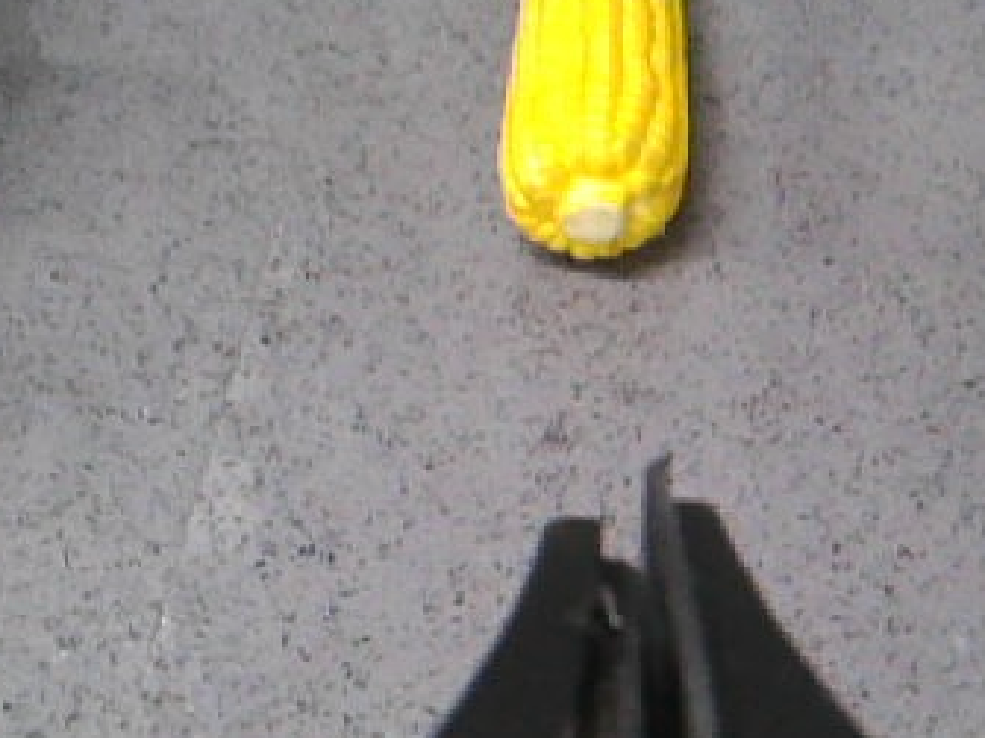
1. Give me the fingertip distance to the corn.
258 mm
